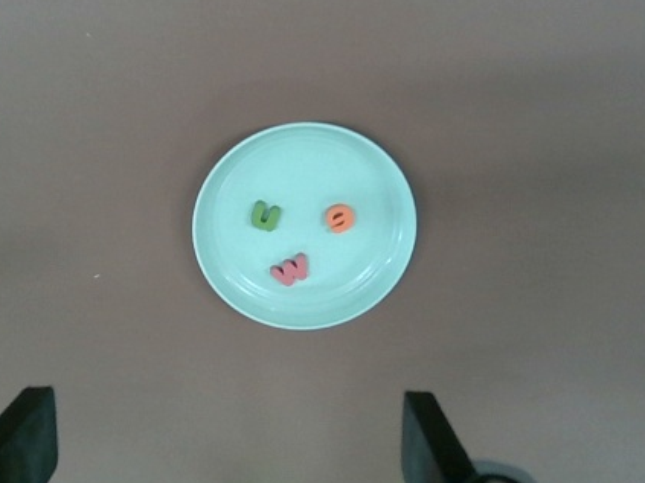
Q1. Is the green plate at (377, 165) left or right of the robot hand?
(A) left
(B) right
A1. B

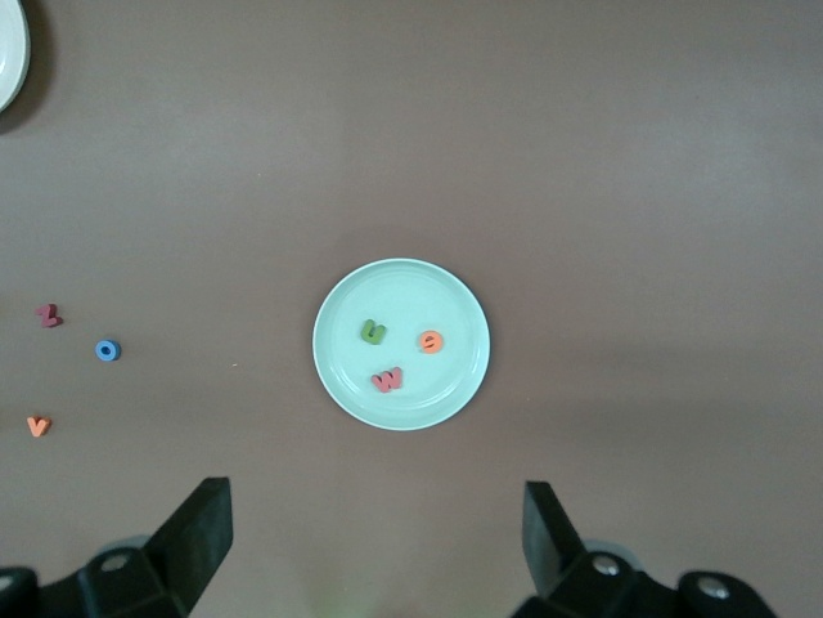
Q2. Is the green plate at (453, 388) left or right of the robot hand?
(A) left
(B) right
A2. B

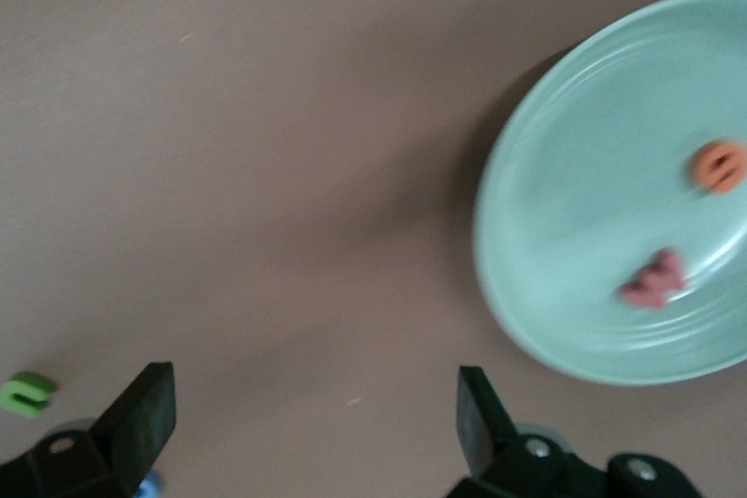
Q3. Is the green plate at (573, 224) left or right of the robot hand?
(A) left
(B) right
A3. B

